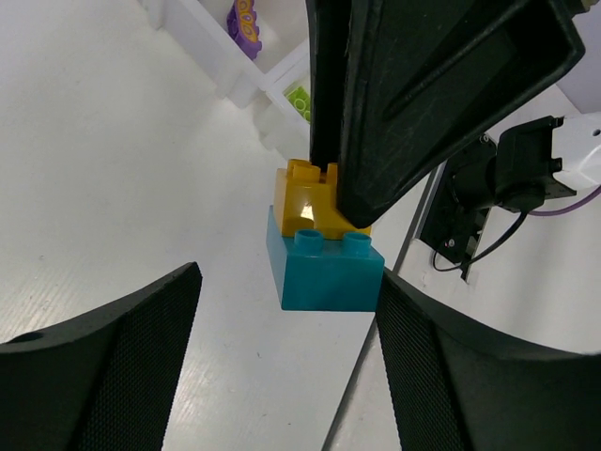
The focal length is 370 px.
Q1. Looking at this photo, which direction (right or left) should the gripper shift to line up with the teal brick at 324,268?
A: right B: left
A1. A

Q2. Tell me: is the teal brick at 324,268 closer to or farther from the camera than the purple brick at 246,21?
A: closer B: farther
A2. A

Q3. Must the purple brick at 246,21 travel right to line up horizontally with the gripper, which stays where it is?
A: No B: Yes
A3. B

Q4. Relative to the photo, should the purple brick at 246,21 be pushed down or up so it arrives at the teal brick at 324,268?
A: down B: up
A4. A

